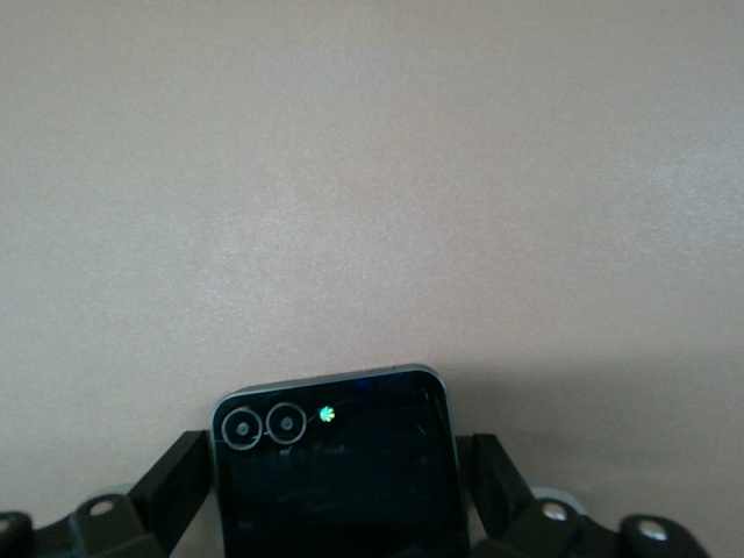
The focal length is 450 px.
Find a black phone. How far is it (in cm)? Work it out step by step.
Pixel: (337, 465)
Endpoints: (216, 490), (456, 457)
Size in pixels = √((456 - 216)² + (490 - 457)²) = 242 px
True size ≈ 7.0 cm
Depth = focal length · true size / size in pixels = 450 · 7.0 / 242 = 13.0 cm
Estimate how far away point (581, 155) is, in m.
0.16
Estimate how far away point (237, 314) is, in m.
0.15
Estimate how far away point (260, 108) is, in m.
0.16
